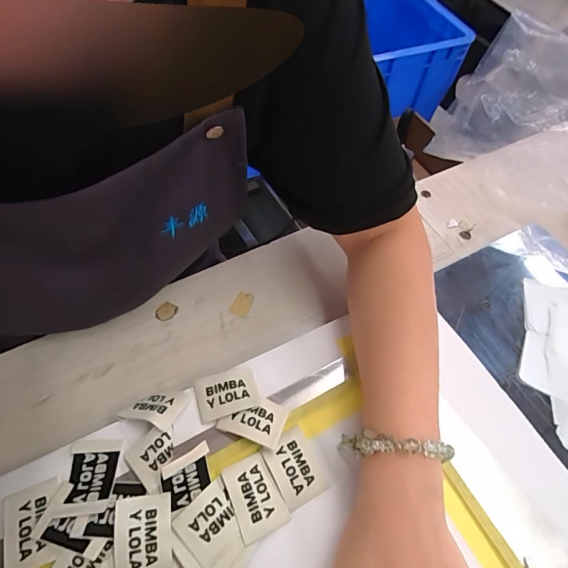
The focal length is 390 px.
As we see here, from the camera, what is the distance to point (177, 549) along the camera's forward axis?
246 mm

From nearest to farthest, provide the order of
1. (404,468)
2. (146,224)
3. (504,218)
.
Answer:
1. (404,468)
2. (146,224)
3. (504,218)

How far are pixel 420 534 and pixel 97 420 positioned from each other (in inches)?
9.58

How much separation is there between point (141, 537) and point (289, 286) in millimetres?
230

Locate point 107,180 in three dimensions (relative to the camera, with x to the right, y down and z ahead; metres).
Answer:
(-0.092, -0.054, 0.204)

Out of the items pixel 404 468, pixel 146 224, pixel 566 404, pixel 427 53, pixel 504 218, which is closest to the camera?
pixel 404 468

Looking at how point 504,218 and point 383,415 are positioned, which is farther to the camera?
point 504,218

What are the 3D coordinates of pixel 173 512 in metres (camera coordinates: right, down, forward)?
(-0.072, 0.150, 0.256)

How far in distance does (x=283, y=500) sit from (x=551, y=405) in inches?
9.05

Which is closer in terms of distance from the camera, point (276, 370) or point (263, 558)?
point (263, 558)

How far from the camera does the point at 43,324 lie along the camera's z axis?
31.6 cm

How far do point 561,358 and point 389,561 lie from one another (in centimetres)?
23.3

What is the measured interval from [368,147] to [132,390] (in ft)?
0.879

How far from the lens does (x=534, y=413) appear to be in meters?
0.315

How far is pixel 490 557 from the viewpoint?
10.35 inches

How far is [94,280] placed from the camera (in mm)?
281

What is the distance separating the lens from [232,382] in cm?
30.5

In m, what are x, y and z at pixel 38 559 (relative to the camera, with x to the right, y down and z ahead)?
(-0.153, 0.172, 0.243)

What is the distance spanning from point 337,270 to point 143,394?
0.745ft

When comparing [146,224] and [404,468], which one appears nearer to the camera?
[404,468]

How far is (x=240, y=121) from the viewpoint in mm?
247

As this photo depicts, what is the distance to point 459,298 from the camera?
0.363 m

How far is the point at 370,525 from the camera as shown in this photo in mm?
235
